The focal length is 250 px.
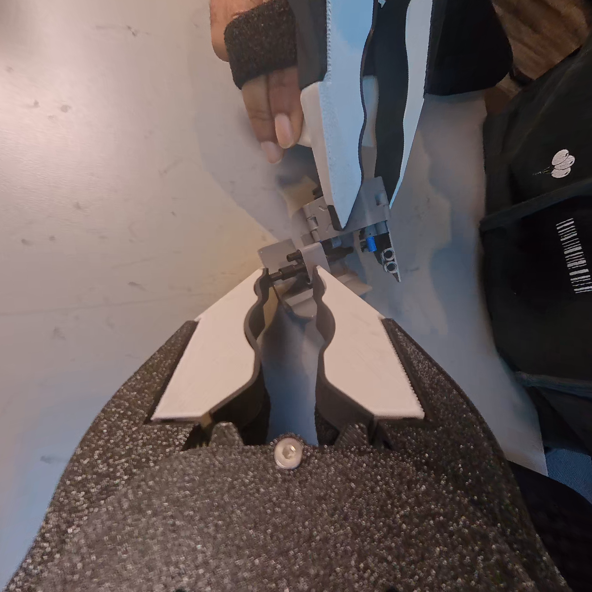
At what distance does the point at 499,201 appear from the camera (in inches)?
9.50

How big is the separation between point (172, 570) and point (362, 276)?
0.169 metres

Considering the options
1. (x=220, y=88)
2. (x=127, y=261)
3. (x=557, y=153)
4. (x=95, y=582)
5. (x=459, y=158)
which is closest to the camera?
(x=95, y=582)

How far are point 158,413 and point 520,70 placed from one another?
3.013 metres

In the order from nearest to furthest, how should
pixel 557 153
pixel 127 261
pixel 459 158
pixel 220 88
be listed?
1. pixel 127 261
2. pixel 220 88
3. pixel 557 153
4. pixel 459 158

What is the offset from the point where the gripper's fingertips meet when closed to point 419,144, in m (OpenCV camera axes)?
(0.114, -0.125, 0.076)

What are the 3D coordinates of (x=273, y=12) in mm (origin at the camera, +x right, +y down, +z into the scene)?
(-9, -112, 98)

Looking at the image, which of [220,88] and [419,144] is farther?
[419,144]

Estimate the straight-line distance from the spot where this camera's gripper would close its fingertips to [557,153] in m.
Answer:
0.223

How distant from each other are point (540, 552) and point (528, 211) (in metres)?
0.240

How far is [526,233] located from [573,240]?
0.107 feet

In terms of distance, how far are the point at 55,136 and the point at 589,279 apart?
1.115 ft

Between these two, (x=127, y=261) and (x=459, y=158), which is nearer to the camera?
(x=127, y=261)

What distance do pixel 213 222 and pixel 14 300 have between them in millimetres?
98

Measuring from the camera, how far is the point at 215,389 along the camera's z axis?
0.069 meters

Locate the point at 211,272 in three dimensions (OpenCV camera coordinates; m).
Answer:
(-0.049, -0.014, 0.145)

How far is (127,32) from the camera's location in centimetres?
14.9

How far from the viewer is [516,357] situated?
211 mm

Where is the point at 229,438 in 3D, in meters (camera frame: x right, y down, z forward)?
(-0.015, 0.033, 0.058)

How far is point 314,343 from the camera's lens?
0.160 meters

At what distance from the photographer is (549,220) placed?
194 millimetres

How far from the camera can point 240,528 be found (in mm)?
42

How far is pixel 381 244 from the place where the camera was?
0.156 meters

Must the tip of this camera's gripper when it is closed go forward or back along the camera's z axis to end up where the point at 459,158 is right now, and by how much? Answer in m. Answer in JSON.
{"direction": "forward", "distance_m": 0.094}

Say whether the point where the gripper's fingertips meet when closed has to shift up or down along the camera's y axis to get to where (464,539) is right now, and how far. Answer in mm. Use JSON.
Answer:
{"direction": "down", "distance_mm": 55}

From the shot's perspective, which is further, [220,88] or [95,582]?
[220,88]

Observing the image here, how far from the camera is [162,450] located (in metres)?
0.056
